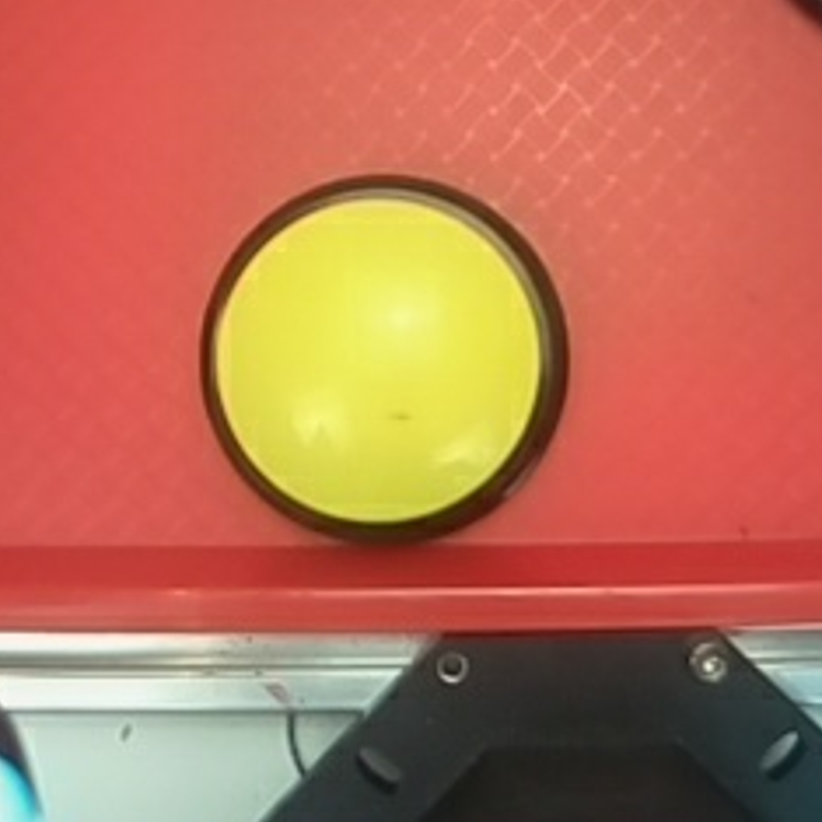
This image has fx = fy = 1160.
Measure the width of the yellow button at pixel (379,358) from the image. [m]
0.080 m.
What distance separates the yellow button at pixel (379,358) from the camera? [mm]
250 mm.
